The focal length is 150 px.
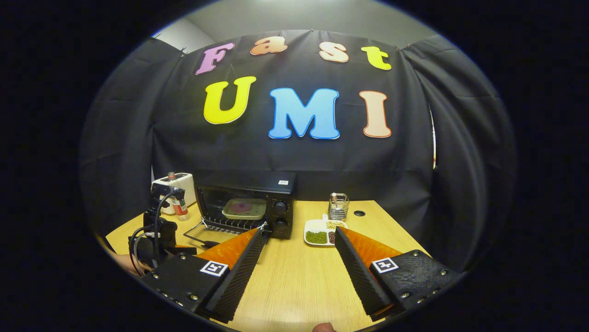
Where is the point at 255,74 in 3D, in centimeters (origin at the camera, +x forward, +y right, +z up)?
(63.2, -22.2, 58.9)

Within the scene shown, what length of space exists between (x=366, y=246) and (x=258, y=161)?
0.661 m

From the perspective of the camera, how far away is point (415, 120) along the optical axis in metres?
0.588

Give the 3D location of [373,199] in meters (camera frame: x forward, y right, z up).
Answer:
(0.695, 0.417, -0.182)

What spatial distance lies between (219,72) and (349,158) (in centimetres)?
96.5

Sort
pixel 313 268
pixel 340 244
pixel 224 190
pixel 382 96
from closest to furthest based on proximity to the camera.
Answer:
pixel 340 244 < pixel 313 268 < pixel 224 190 < pixel 382 96

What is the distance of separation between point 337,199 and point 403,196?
442 millimetres

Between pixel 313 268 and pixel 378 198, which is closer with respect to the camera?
pixel 313 268

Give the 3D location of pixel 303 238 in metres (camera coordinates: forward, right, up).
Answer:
(0.425, 0.024, -0.251)

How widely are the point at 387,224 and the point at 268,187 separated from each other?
485 millimetres

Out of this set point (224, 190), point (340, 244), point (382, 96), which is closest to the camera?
point (340, 244)

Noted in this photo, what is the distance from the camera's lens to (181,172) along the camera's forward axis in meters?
0.754

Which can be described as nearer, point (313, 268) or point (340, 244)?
point (340, 244)

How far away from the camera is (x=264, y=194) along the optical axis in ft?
1.286

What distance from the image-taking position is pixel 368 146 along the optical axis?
25.93 inches

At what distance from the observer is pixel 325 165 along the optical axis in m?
0.687

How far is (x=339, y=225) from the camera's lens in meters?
0.481

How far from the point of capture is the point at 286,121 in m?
0.663

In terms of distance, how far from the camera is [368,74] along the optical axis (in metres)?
0.600

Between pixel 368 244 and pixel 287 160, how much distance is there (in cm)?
61.5

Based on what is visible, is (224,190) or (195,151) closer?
(224,190)

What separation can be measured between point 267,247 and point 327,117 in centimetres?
64.9

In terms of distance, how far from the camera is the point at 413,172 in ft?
2.042
